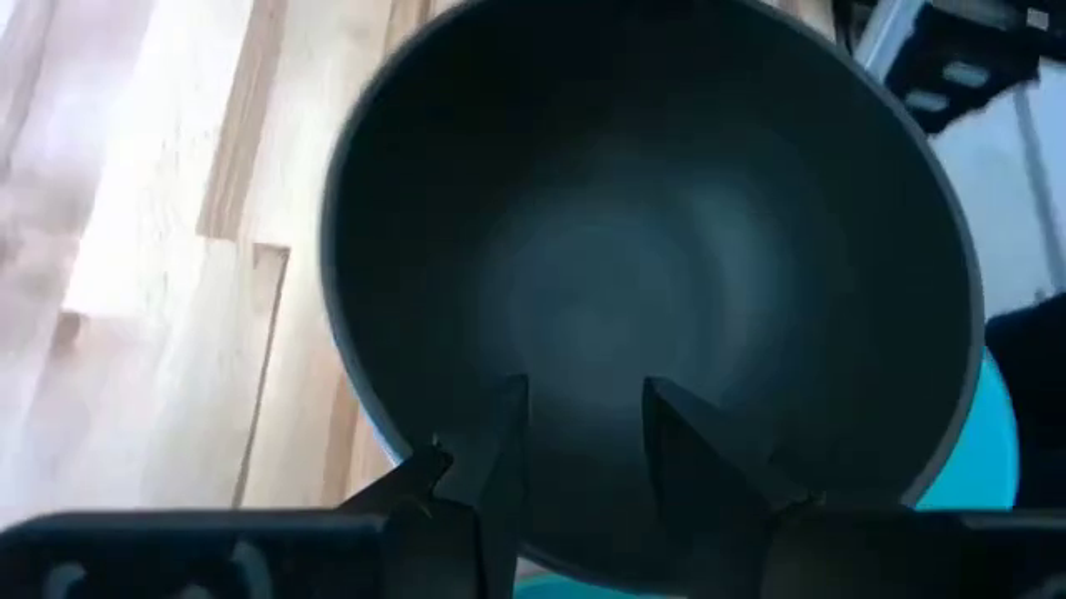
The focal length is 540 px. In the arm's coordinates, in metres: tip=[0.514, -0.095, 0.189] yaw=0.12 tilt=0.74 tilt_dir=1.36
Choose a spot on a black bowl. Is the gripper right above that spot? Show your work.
Black bowl: at (642, 200)
Where the gripper would land: (459, 457)
Offset right in the picture ≈ 0.038 m
Offset up in the picture ≈ 0.076 m
Picture right, in the arm's axes = (cos(yaw), sin(yaw)) = (cos(0.12), sin(0.12)) = (0.993, 0.120)
Picture up, in the arm's axes = (-sin(yaw), cos(yaw)) = (-0.120, 0.993)
Move = offset right × picture right + offset up × picture up = 0.038 × (0.993, 0.120) + 0.076 × (-0.120, 0.993) = (0.029, 0.080) m
New position = tip + move = (0.514, -0.095) + (0.029, 0.080) = (0.543, -0.015) m
Length of the move = √(0.029² + 0.080²) = 0.085 m
Lined up (within 0.02 m)? 0.085 ≥ 0.02, so no
